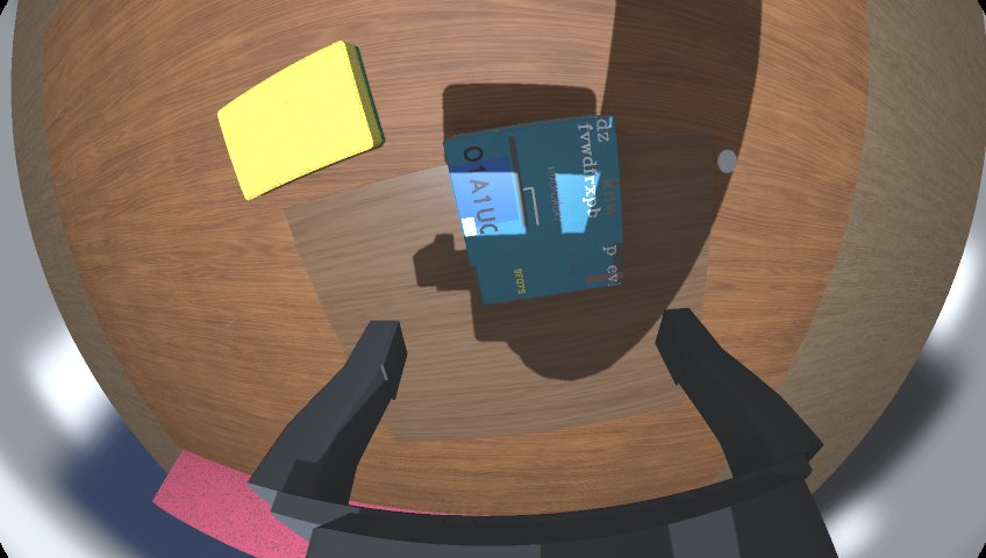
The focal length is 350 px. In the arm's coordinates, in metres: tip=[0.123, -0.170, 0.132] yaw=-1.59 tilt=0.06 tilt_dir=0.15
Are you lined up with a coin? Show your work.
Coin: at (727, 161)
Spot straight below the gripper: (520, 230)
Error right in the picture ≈ 0.161 m
Error up in the picture ≈ 0.041 m
Picture right, in the arm's axes = (cos(yaw), sin(yaw)) = (cos(-1.59), sin(-1.59)) = (-0.019, -1.000)
Picture up, in the arm's axes = (-sin(yaw), cos(yaw)) = (1.000, -0.019)
Move = error right * picture right + error up * picture up = 0.161 * (-0.019, -1.000) + 0.041 * (1.000, -0.019) = (0.038, -0.162) m
New position = tip + move = (0.123, -0.170) + (0.038, -0.162) = (0.161, -0.332) m
Distance to move = sqrt(0.038^2 + (-0.162)^2) = 0.166 m
Lined up (within 0.02 m)? 0.166 >= 0.02, so no
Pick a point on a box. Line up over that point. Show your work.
Box: at (540, 206)
Spot straight below the gripper: (520, 230)
Error right in the picture ≈ 0.012 m
Error up in the picture ≈ 0.014 m
Picture right, in the arm's axes = (cos(yaw), sin(yaw)) = (cos(-1.59), sin(-1.59)) = (-0.019, -1.000)
Picture up, in the arm's axes = (-sin(yaw), cos(yaw)) = (1.000, -0.019)
Move = error right * picture right + error up * picture up = 0.012 * (-0.019, -1.000) + 0.014 * (1.000, -0.019) = (0.014, -0.012) m
New position = tip + move = (0.123, -0.170) + (0.014, -0.012) = (0.137, -0.182) m
Distance to move = sqrt(0.014^2 + (-0.012)^2) = 0.018 m
Already lined up (within 0.02 m)? 0.018 < 0.02, so yes
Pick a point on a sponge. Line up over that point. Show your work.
Sponge: at (301, 120)
Spot straight below the gripper: (520, 230)
Error right in the picture ≈ -0.133 m
Error up in the picture ≈ 0.076 m
Picture right, in the arm's axes = (cos(yaw), sin(yaw)) = (cos(-1.59), sin(-1.59)) = (-0.019, -1.000)
Picture up, in the arm's axes = (-sin(yaw), cos(yaw)) = (1.000, -0.019)
Move = error right * picture right + error up * picture up = -0.133 * (-0.019, -1.000) + 0.076 * (1.000, -0.019) = (0.079, 0.132) m
New position = tip + move = (0.123, -0.170) + (0.079, 0.132) = (0.202, -0.038) m
Distance to move = sqrt(0.079^2 + 0.132^2) = 0.154 m
Already lined up (within 0.02 m)? 0.154 >= 0.02, so no
